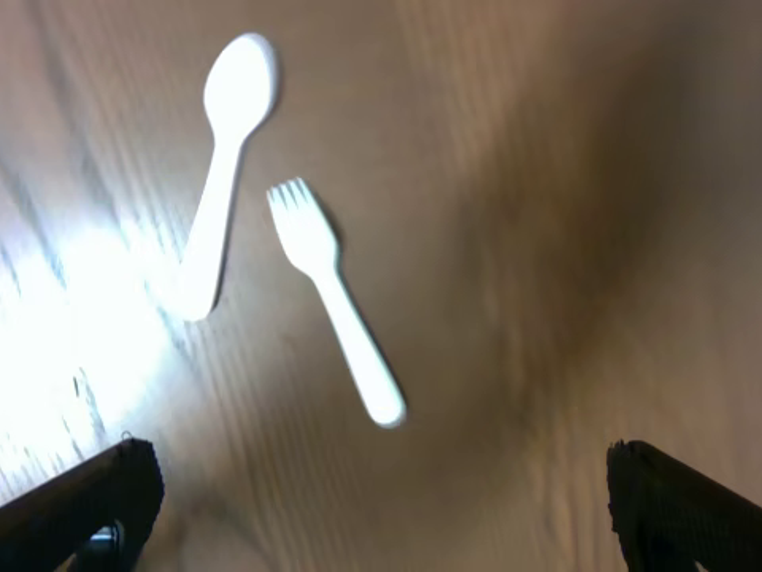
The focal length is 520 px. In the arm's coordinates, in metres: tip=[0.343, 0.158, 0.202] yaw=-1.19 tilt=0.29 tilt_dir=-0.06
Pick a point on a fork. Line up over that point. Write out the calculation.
Fork: at (305, 232)
Where the gripper would land: (332, 274)
Error right in the image ~ -0.015 m
Error up in the image ~ 0.024 m
Image right, in the arm's axes = (cos(yaw), sin(yaw)) = (cos(-1.19), sin(-1.19)) = (0.372, -0.928)
Image up, in the arm's axes = (-sin(yaw), cos(yaw)) = (0.928, 0.372)
Move = error right * image right + error up * image up = -0.015 * (0.372, -0.928) + 0.024 * (0.928, 0.372) = (0.017, 0.023) m
Target = tip + move = (0.343, 0.158) + (0.017, 0.023) = (0.360, 0.181) m
Length of the move = sqrt(0.017**2 + 0.023**2) = 0.029 m
Lined up to begin with (within 0.02 m)? 0.029 >= 0.02, so no
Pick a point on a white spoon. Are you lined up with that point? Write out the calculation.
White spoon: at (242, 85)
Where the gripper would land: (332, 274)
Error right in the image ~ -0.048 m
Error up in the image ~ 0.104 m
Image right, in the arm's axes = (cos(yaw), sin(yaw)) = (cos(-1.19), sin(-1.19)) = (0.372, -0.928)
Image up, in the arm's axes = (-sin(yaw), cos(yaw)) = (0.928, 0.372)
Move = error right * image right + error up * image up = -0.048 * (0.372, -0.928) + 0.104 * (0.928, 0.372) = (0.079, 0.083) m
Target = tip + move = (0.343, 0.158) + (0.079, 0.083) = (0.422, 0.241) m
Length of the move = sqrt(0.079**2 + 0.083**2) = 0.115 m
Lined up (within 0.02 m)? 0.115 >= 0.02, so no
